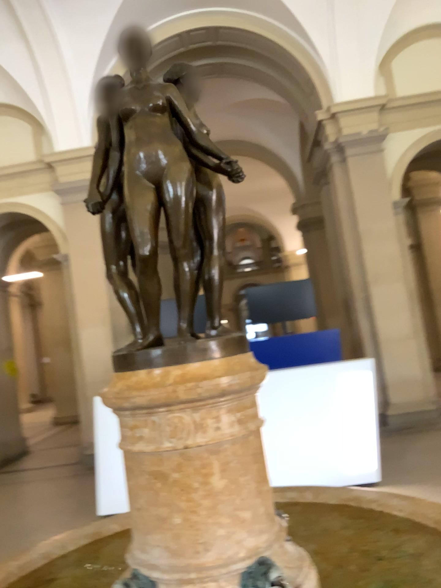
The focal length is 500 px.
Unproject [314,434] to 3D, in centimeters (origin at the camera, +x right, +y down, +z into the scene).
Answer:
(89, 135, 470)

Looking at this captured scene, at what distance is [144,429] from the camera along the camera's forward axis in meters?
1.39

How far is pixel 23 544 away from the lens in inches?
80.2

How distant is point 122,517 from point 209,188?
62.4 inches

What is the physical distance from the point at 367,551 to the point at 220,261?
1.21m

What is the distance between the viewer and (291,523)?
2.12 m

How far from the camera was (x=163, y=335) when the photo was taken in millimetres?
1478

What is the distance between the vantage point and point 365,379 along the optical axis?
468 centimetres

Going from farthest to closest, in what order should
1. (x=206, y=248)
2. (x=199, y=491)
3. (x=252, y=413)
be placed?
(x=206, y=248), (x=252, y=413), (x=199, y=491)

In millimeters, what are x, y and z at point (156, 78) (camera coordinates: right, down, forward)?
(-208, -684, 1581)

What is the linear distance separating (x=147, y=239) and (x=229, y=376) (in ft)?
1.49

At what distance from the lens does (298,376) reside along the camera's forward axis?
471 cm

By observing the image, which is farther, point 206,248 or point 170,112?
point 206,248

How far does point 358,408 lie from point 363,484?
246 cm

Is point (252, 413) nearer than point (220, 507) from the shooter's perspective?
No

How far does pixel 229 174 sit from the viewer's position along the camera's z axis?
1560mm

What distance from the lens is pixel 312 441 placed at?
470 cm

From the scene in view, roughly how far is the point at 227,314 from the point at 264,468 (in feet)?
1.64

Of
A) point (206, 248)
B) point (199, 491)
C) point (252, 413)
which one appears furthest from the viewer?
point (206, 248)

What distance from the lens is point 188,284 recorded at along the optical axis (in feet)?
4.86

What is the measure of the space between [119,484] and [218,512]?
103 centimetres

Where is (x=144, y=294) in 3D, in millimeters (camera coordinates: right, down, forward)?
(-224, 5, 1449)

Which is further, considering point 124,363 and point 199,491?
point 124,363
